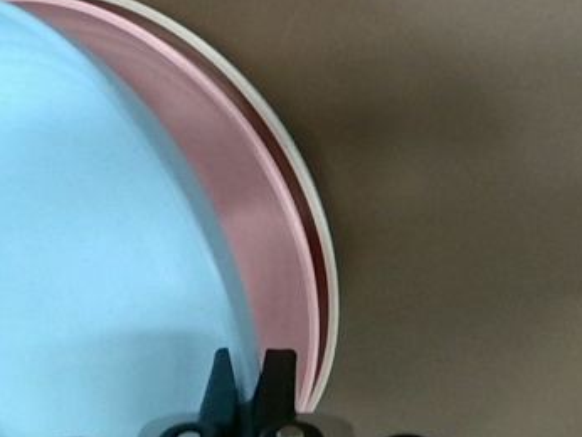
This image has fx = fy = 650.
For this image, is the pale pink plate at (244, 197) less than 100 millimeters away from the camera? (yes/no)
no
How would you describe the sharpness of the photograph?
The photograph is somewhat soft, with little fine detail visible.
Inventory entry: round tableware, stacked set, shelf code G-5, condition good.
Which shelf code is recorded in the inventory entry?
Shelf code G-5
So how far away from us is the surface at (10, 168) in this picture?
It's 199 millimeters away.
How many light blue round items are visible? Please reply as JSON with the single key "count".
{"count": 1}
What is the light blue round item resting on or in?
The light blue round item is resting on or in a pink round item.
